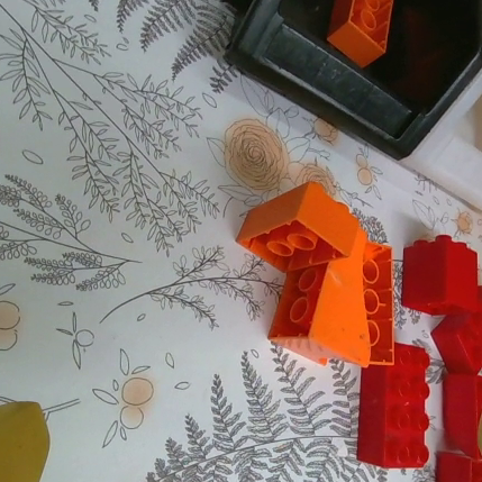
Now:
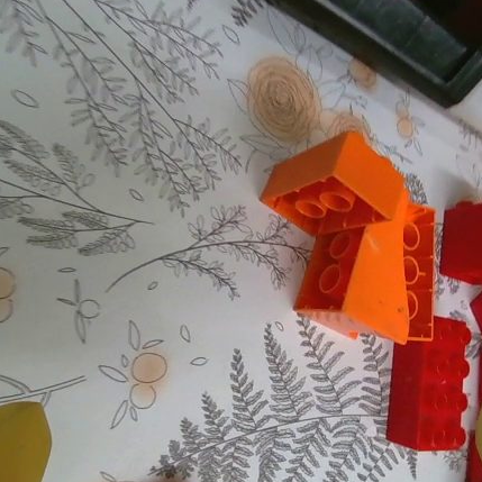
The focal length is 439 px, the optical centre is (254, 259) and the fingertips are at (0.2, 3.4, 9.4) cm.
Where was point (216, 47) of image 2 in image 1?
[196, 111]
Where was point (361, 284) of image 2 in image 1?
[325, 314]
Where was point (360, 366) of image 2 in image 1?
[330, 391]
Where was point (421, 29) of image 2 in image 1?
[371, 96]
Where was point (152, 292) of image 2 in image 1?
[140, 323]
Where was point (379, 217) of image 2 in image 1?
[338, 254]
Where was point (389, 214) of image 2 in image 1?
[346, 251]
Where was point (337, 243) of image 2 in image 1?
[305, 278]
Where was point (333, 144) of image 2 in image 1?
[297, 192]
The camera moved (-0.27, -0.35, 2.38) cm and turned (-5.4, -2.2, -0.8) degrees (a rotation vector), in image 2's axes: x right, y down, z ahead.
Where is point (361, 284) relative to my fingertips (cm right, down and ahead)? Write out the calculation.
In image 1: (325, 314)
Lens distortion: small
With the camera's turn undone = (325, 314) rotated by (5.4, 2.2, 0.8) degrees = (341, 274)
Disparity in x = 341 - 361 = -20 px
Pixels from centre = 341 - 254 = 87 px
Depth = (focal length * move right - pixels from centre * move ahead) / disparity = (439 * (-0.27) - 87 * 2.38) / (-20) = (-118.53 - 207.06) / (-20) = -325.59 / (-20) = 16.3 cm
Right of the camera = (x - centre x) * depth / focal length = (361 - 254) * 16.3 / 439 = 4.0 cm
Down from the camera = (y - centre y) * depth / focal length = (284 - 259) * 16.3 / 439 = 0.9 cm
Offset = (right, down, depth) - fingertips = (4.0, 0.9, 16.3) - (0.2, 3.4, 9.4) = (3.8, -2.5, 6.9) cm
Between the fingers? no
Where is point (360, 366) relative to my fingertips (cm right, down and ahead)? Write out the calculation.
In image 1: (330, 391)
Lens distortion: small
With the camera's turn undone = (330, 391) rotated by (5.4, 2.2, 0.8) degrees = (344, 349)
Disparity in y = 349 - 366 = -17 px
Pixels from centre = 349 - 259 = 90 px
Depth = (focal length * move down - pixels from centre * move ahead) / disparity = (439 * (-0.35) - 90 * 2.38) / (-17) = (-153.65 - 214.2) / (-17) = -367.85 / (-17) = 21.6 cm
Right of the camera = (x - centre x) * depth / focal length = (360 - 254) * 21.6 / 439 = 5.2 cm
Down from the camera = (y - centre y) * depth / focal length = (366 - 259) * 21.6 / 439 = 5.3 cm
Offset = (right, down, depth) - fingertips = (5.2, 5.3, 21.6) - (0.2, 3.4, 9.4) = (5.0, 1.9, 12.2) cm
Between the fingers? no
